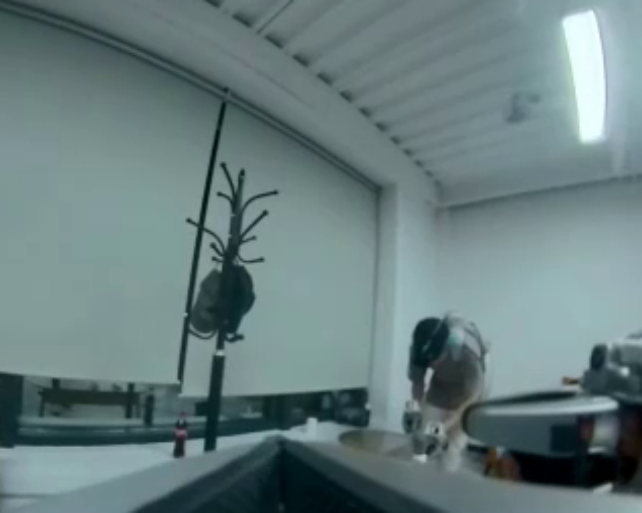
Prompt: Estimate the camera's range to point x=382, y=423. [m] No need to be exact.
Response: 2.26m

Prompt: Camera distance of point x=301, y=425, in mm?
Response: 2002mm

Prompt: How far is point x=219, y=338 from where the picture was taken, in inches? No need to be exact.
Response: 42in

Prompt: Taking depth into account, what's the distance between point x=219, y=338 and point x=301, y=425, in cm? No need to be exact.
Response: 134cm

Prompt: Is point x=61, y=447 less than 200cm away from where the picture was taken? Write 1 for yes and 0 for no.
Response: 1

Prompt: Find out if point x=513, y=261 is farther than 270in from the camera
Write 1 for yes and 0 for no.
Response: 0

